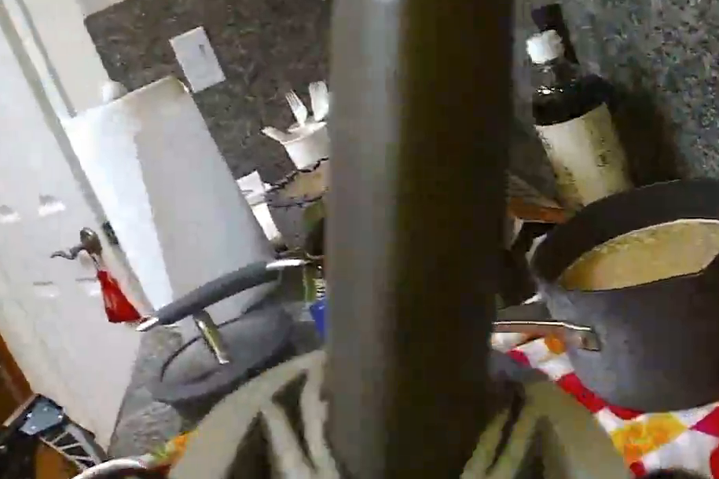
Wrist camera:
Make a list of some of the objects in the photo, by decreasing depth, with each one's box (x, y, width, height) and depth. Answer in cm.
- paper towel roll: [65, 77, 206, 243]; 84.3 cm
- dark glass bottle: [526, 27, 105, 180]; 68.2 cm

